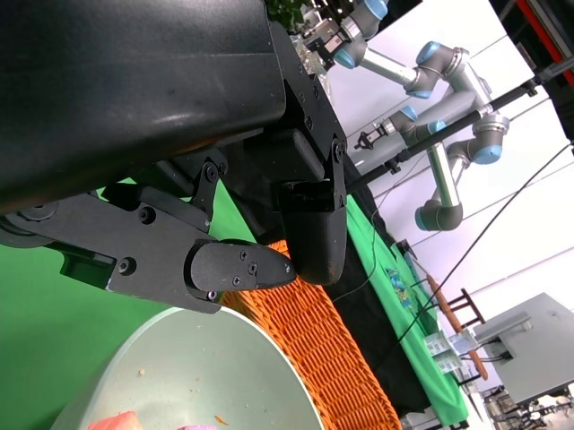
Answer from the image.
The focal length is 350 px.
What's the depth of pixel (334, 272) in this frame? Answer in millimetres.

154

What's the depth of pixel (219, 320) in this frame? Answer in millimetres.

256

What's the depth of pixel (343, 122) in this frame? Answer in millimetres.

1948

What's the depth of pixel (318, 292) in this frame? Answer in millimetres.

474

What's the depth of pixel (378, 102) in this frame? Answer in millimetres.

1894

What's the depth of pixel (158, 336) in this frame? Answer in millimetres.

229

